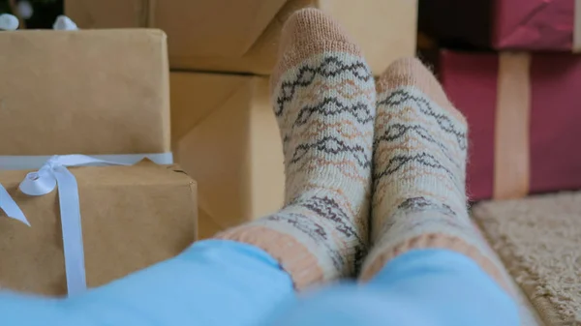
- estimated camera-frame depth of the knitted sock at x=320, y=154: 38.8 inches
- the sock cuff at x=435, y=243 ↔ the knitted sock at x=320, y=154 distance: 10.6 inches
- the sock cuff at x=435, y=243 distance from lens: 29.1 inches
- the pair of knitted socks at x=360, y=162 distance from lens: 39.3 inches
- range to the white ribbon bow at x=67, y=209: 36.4 inches
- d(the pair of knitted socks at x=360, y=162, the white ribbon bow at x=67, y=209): 11.7 inches
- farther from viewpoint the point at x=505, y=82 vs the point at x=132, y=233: The point at x=505, y=82
